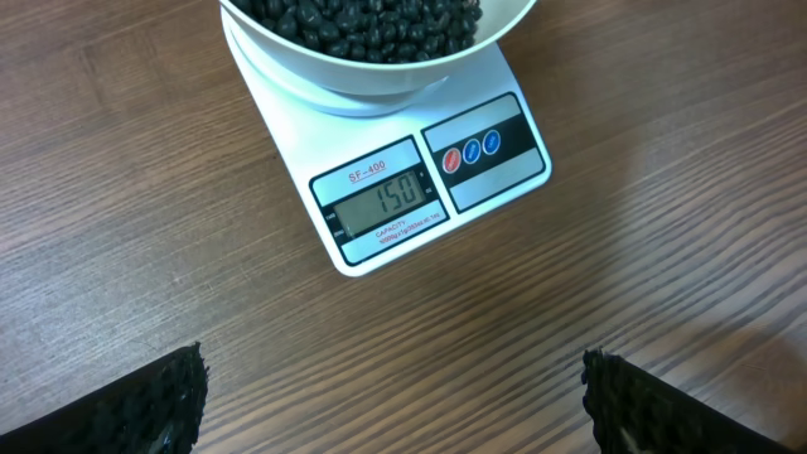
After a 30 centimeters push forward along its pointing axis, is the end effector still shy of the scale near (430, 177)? no
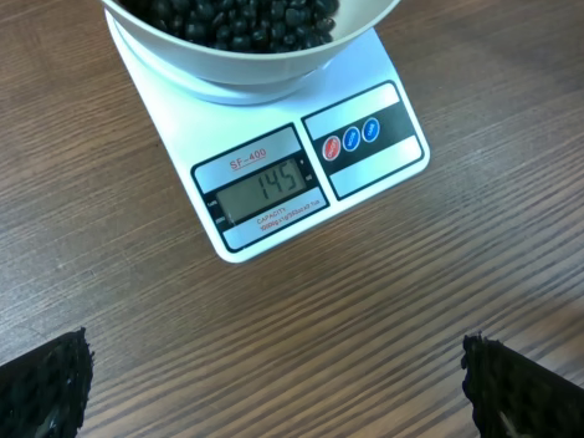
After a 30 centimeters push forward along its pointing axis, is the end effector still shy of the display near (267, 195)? no
